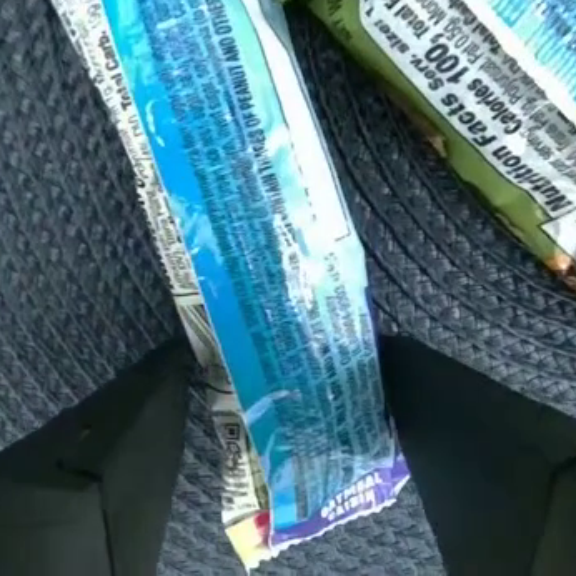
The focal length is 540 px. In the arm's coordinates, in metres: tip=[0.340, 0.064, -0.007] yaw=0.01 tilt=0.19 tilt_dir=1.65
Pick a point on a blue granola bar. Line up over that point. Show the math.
Blue granola bar: pixel (252, 293)
Going straight down, the gripper lands at: (299, 363)
Gap right in the image ≈ -0.010 m
Gap up in the image ≈ 0.019 m
Image right, in the arm's axes = (cos(yaw), sin(yaw)) = (cos(0.01), sin(0.01)) = (1.000, 0.010)
Image up, in the arm's axes = (-sin(yaw), cos(yaw)) = (-0.010, 1.000)
Move = gap right * image right + gap up * image up = -0.010 * (1.000, 0.010) + 0.019 * (-0.010, 1.000) = (-0.010, 0.019) m
Goal = tip + move = (0.340, 0.064) + (-0.010, 0.019) = (0.330, 0.083) m
Length of the move = sqrt((-0.010)^2 + 0.019^2) = 0.021 m
Lined up to begin with (within 0.02 m)? 0.021 >= 0.02, so no
